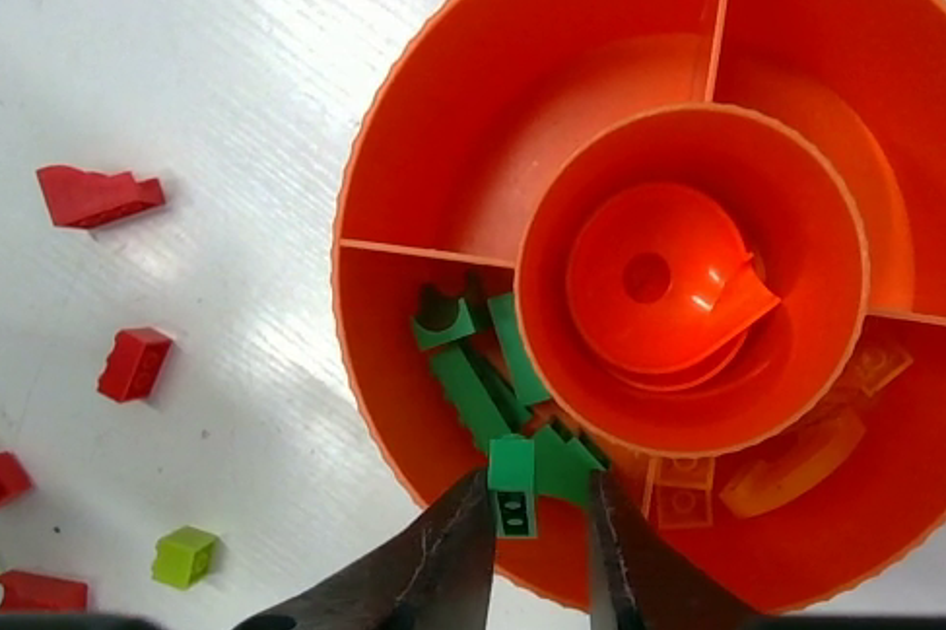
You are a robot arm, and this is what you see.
Which direction, right or left, would you tug the small green lego at (185,553) to get it nearer the middle of the image?
a. left
b. right
b
If the small dark green plastic brick at (525,391) were in the middle of the frame, which direction, left or right, would the camera turn to put the small green lego at (185,553) there instead?
a. right
b. left
b
